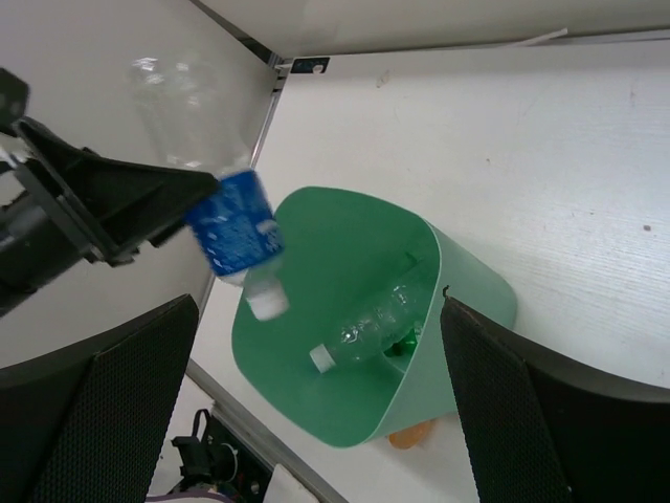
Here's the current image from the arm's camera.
[request] How far left/right must the TCP travel to sit in line with the bin at (350, 240)? Answer in cm. Just the number. Count right as positive.
[reply] 2.2
[request] How far is it, along the gripper's heading, from the fingertips to the bin at (350, 240)? Answer in cm. Just the number.
[reply] 23.6
